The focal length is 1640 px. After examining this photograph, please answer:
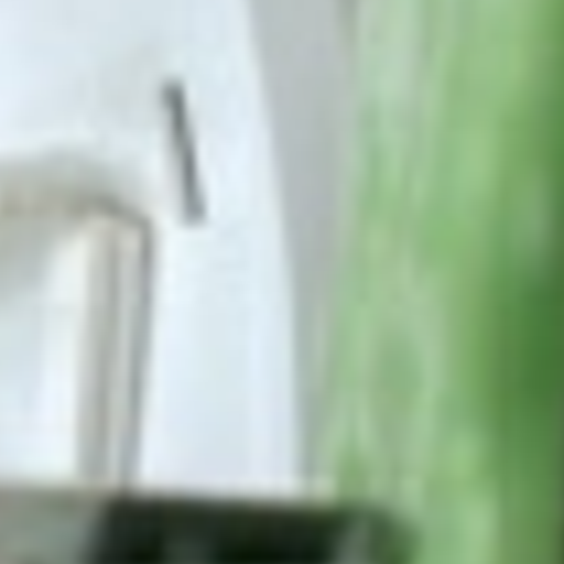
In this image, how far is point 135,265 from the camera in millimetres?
198

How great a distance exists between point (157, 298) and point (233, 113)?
0.039 m

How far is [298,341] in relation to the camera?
0.522 feet

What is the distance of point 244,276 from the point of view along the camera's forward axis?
6.93 inches

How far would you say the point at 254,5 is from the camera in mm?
161

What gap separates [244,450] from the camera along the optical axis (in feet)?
0.589

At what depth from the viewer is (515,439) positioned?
0.051 m

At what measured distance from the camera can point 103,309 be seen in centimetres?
19.9

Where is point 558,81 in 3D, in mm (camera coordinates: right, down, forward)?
(9, -6, 51)

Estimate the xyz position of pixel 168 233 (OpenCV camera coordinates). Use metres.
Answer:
(-0.013, -0.006, 0.194)

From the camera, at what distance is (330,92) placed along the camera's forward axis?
159 millimetres

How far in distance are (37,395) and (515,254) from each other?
18.0cm

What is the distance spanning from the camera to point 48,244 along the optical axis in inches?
8.04

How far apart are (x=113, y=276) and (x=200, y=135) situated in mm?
23

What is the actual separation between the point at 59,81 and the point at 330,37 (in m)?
0.061

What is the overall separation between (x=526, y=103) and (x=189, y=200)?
13.9 centimetres

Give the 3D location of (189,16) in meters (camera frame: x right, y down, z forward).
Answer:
(-0.010, -0.029, 0.184)
